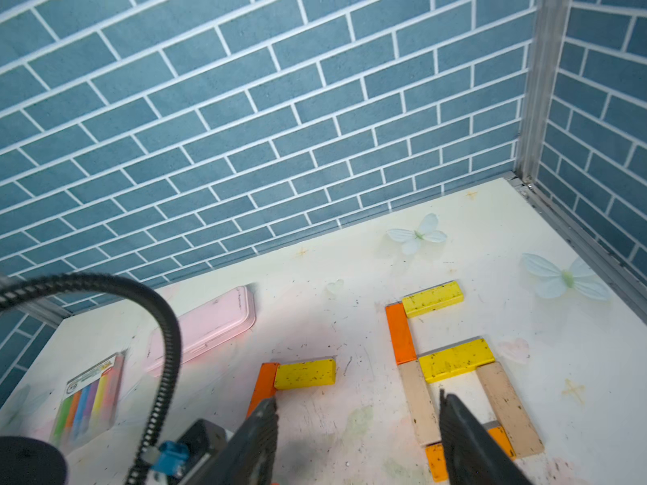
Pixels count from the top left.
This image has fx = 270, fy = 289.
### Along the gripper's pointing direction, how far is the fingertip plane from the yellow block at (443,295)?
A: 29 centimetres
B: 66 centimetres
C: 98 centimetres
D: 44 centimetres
A

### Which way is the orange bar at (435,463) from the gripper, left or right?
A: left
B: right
B

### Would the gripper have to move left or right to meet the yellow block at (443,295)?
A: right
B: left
A

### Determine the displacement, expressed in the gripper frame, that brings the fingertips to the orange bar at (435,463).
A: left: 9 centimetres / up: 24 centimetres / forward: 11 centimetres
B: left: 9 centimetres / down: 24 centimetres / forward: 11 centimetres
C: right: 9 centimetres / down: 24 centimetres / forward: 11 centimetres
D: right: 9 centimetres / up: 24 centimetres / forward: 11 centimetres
C

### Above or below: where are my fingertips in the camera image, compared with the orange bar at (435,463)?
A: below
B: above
B

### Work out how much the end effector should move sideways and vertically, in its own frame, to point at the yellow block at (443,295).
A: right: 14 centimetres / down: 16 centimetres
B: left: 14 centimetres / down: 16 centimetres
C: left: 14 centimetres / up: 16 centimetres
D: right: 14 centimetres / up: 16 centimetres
A

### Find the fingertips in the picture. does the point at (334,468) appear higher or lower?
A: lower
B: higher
A

